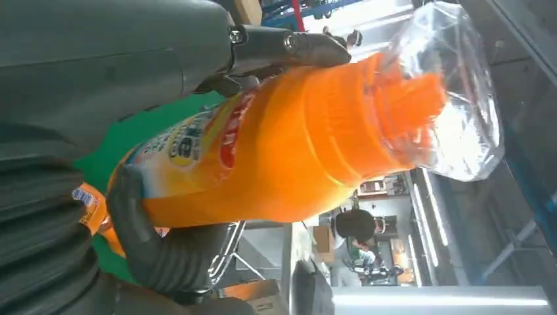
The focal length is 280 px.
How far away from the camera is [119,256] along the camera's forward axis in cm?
44.8

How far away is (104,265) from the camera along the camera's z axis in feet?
1.376

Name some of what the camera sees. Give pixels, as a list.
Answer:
- bottle (282, 145)

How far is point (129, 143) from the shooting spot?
52.5 cm

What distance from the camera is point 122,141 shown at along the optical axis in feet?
1.675

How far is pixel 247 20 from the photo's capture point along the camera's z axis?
941 millimetres
